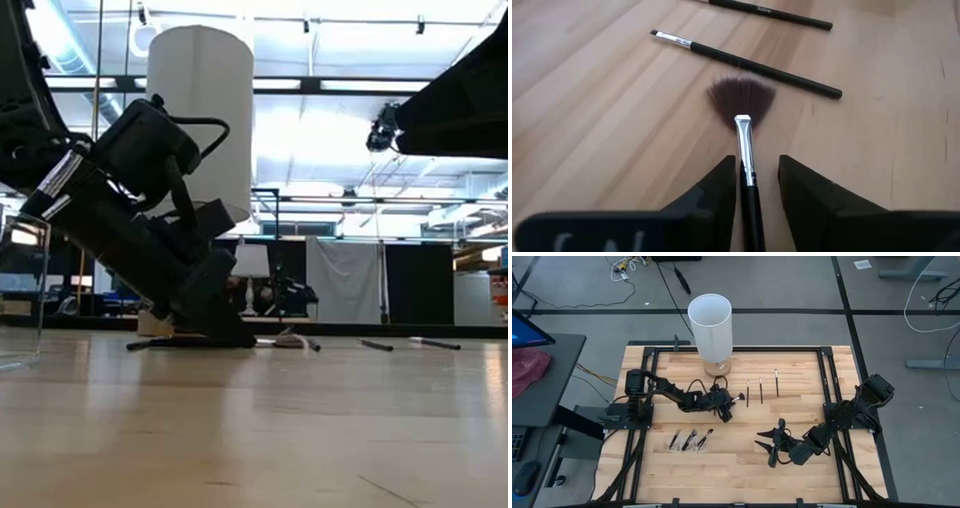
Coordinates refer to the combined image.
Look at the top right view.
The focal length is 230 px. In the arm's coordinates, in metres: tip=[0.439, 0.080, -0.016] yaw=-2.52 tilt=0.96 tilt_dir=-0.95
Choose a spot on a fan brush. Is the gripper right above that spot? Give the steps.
Fan brush: at (743, 121)
Going straight down, the gripper lands at: (758, 167)
Error right in the image: about -0.008 m
Error up in the image: about 0.015 m
Image right, in the arm's axes = (cos(yaw), sin(yaw)) = (cos(-2.52), sin(-2.52)) = (-0.813, -0.582)
Image up, in the arm's axes = (-sin(yaw), cos(yaw)) = (0.582, -0.813)
Move = error right * image right + error up * image up = -0.008 * (-0.813, -0.582) + 0.015 * (0.582, -0.813) = (0.015, -0.008) m
Target = tip + move = (0.439, 0.080) + (0.015, -0.008) = (0.454, 0.072) m
Distance to move = sqrt(0.015^2 + (-0.008)^2) = 0.017 m
Lined up (within 0.02 m)? 0.017 < 0.02, so yes
